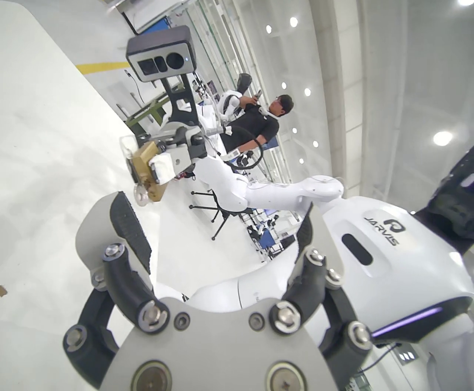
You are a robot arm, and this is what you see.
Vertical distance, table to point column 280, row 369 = 254 mm
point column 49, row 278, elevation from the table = 0 mm
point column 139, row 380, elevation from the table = 219 mm
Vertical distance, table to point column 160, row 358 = 224 mm
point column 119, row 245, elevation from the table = 206 mm
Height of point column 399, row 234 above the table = 471 mm
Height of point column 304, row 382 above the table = 259 mm
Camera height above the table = 268 mm
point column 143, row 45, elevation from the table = 244 mm
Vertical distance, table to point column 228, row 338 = 242 mm
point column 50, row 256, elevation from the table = 0 mm
